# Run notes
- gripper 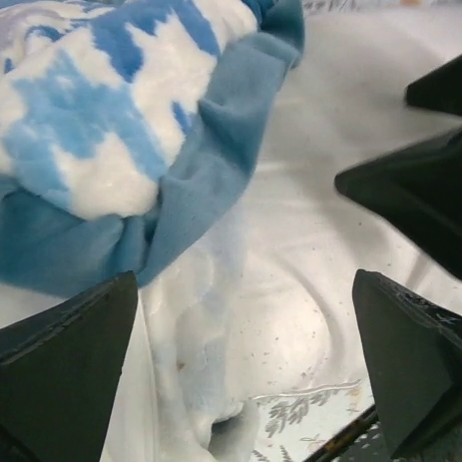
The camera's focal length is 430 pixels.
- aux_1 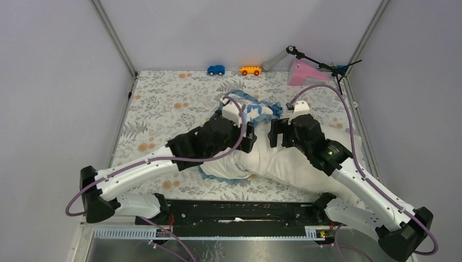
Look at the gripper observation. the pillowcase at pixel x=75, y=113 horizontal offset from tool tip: left: 70 mm
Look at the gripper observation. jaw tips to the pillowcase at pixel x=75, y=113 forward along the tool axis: 69 mm
